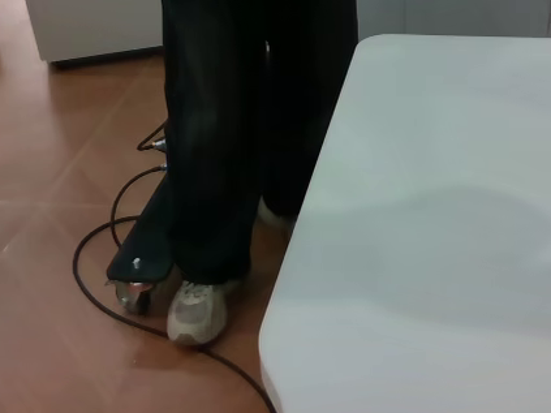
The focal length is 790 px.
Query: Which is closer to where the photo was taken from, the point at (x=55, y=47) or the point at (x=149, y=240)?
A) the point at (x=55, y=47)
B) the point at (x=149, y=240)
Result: B
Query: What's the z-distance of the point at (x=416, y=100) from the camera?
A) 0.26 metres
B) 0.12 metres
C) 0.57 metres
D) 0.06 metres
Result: C
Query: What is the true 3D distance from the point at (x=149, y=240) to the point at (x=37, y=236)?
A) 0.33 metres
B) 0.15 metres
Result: A
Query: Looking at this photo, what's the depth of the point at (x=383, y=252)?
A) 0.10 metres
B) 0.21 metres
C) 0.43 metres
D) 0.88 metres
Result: C
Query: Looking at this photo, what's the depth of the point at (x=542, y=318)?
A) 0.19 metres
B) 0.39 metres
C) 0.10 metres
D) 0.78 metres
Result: B
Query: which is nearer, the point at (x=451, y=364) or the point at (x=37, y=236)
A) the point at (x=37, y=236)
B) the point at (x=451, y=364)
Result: B
